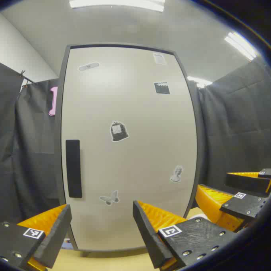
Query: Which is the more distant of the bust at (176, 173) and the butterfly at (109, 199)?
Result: The bust.
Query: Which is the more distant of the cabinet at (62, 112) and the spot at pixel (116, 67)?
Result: The spot at pixel (116, 67).
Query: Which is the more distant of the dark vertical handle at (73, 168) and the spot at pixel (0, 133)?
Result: The spot at pixel (0, 133).
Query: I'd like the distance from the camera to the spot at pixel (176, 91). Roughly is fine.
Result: 36 cm.
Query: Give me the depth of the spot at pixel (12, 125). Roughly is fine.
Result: 69 cm.
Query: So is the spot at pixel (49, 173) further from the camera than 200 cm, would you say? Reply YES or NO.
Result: NO.
